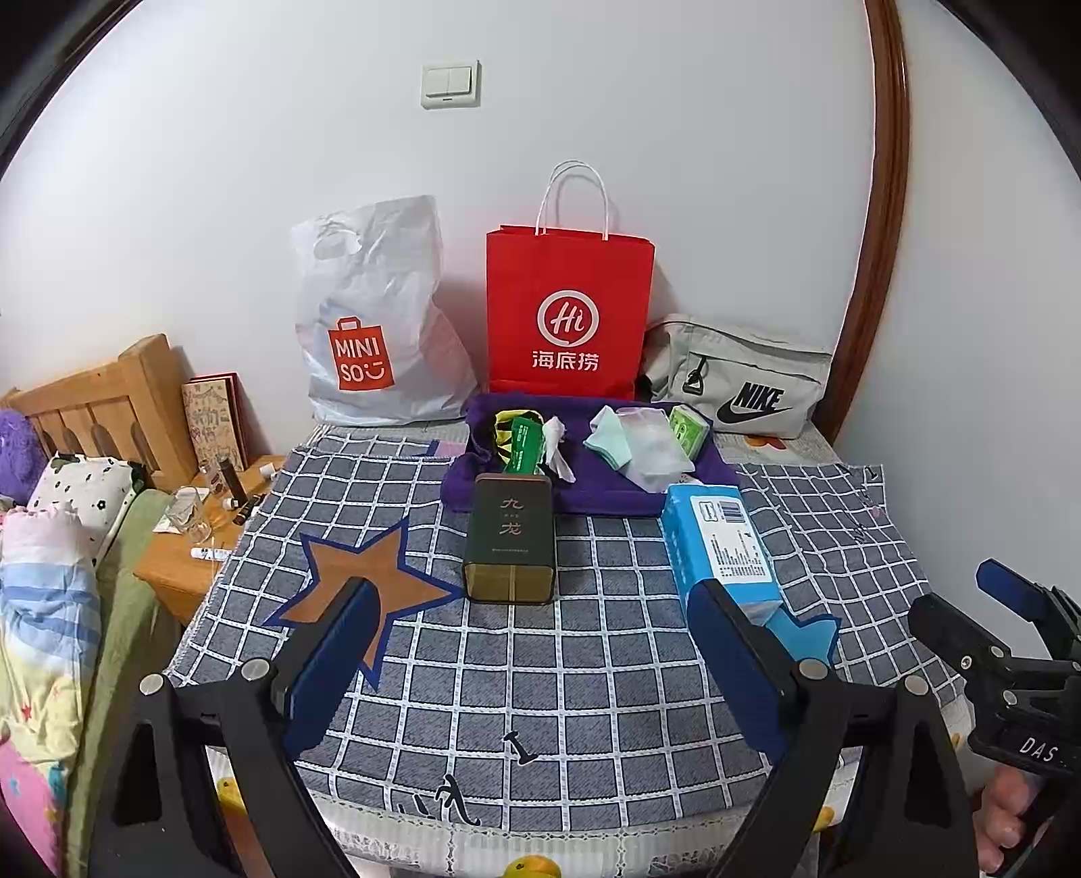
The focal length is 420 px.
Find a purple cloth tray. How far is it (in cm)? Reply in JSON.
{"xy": [588, 497], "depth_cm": 45.5}
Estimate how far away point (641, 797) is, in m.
0.234
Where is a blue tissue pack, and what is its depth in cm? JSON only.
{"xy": [720, 541], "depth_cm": 37.3}
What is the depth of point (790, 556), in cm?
42.1
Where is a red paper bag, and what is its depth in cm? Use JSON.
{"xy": [568, 318], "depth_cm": 55.1}
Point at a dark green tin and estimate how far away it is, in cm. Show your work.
Pixel: (512, 537)
Edges: (467, 537), (554, 537)
Apparent span = 554 - 467 = 87 px
Real span ≈ 7.7 cm
Distance = focal length · real span / apparent span = 420 · 7.7 / 87 = 37.2 cm
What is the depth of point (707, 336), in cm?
57.2
